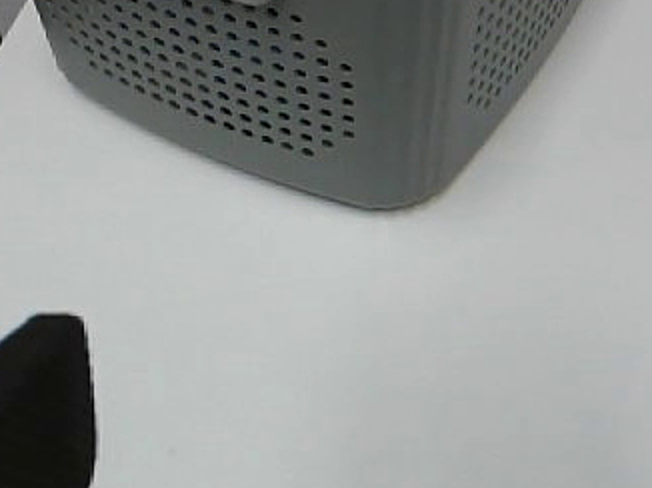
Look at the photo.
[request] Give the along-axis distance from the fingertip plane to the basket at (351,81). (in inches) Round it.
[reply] 11in.
